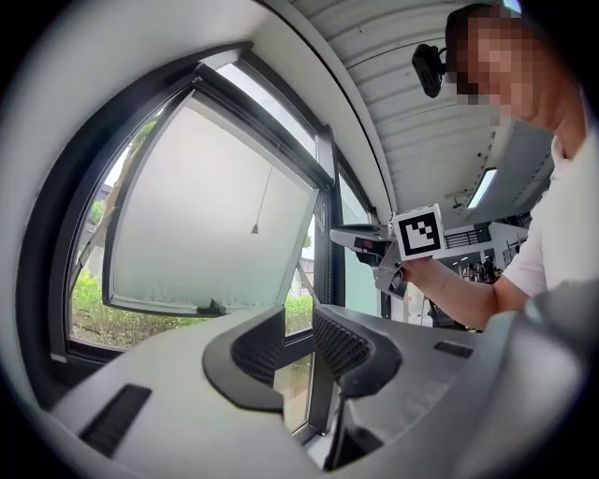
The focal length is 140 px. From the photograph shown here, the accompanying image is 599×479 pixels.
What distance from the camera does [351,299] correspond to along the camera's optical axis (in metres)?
1.074

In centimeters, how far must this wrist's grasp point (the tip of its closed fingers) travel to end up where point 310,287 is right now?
62.7

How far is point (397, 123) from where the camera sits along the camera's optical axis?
1.098m

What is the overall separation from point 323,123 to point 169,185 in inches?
51.32

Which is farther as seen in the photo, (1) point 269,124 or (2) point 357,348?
(1) point 269,124

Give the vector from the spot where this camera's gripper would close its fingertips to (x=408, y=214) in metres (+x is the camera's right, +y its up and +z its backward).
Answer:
(0.143, 0.085, -0.052)

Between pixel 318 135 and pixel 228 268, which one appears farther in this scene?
pixel 318 135

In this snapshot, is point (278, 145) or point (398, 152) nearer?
point (278, 145)

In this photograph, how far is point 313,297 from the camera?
2.232 feet

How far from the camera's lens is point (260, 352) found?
0.075m

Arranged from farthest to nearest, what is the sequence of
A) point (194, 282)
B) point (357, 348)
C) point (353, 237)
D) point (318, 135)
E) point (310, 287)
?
1. point (318, 135)
2. point (310, 287)
3. point (194, 282)
4. point (353, 237)
5. point (357, 348)

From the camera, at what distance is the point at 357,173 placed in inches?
64.82

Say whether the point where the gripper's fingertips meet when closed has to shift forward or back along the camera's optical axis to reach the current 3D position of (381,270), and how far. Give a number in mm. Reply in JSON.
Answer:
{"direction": "forward", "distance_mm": 113}

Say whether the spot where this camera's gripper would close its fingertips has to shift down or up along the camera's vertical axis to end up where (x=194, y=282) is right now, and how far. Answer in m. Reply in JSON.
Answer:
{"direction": "down", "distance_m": 0.116}

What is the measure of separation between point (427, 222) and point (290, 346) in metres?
0.477

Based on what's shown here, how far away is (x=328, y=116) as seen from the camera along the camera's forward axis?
0.996 metres

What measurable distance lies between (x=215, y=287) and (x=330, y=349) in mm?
583

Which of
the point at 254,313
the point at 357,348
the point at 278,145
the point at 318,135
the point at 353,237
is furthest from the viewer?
the point at 318,135

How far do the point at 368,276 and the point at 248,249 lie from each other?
1.409 metres

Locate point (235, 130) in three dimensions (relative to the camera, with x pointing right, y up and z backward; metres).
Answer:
(-0.253, 0.439, -0.466)

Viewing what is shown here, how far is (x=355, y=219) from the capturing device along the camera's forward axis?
4.785 ft

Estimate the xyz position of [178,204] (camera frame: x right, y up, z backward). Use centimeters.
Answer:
(-40.6, 11.5, -39.0)

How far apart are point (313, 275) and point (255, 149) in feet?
2.229

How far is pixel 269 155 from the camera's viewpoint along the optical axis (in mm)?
597

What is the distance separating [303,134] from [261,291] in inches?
46.62

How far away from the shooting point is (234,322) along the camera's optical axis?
7.3cm

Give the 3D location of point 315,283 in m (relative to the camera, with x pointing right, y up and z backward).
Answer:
(0.093, -0.237, -0.705)
